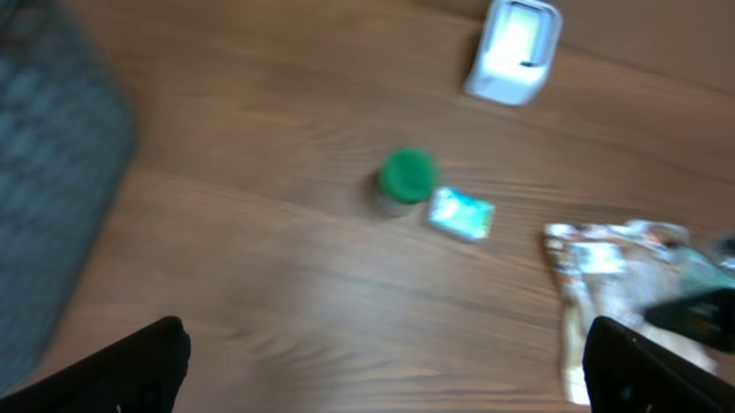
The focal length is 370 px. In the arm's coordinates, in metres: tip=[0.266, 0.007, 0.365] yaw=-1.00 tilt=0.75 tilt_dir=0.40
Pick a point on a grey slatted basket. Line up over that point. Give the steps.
Grey slatted basket: pixel (67, 124)
Going straight down, the gripper lands at: (317, 318)
Offset right in the picture ≈ -0.226 m
Offset up in the picture ≈ 0.158 m
Picture right, in the arm's axes = (cos(yaw), sin(yaw)) = (cos(-1.00), sin(-1.00)) = (0.540, -0.841)
Picture up, in the arm's axes = (-sin(yaw), cos(yaw)) = (0.841, 0.540)
Move = offset right × picture right + offset up × picture up = -0.226 × (0.540, -0.841) + 0.158 × (0.841, 0.540) = (0.011, 0.275) m
Target = tip + move = (0.266, 0.007) + (0.011, 0.275) = (0.277, 0.282) m
Length of the move = √(0.011² + 0.275²) = 0.275 m
Already lined up (within 0.02 m)? 0.275 ≥ 0.02, so no
